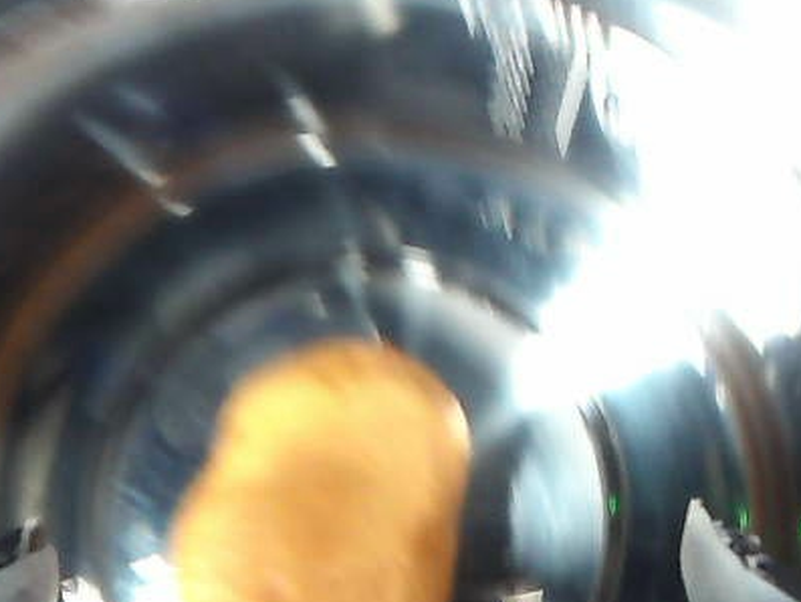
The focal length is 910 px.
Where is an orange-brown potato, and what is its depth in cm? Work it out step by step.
Pixel: (317, 520)
Endpoints: (172, 550), (450, 589)
Size in the image = √((450 - 172)² + (589 - 550)²) = 281 px
Physical size ≈ 5.1 cm
Distance from the camera = focal length × physical size / size in the image = 910 × 5.1 / 281 = 16.5 cm
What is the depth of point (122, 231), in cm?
21.7
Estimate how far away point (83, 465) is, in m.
0.232
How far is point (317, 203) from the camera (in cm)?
23.1
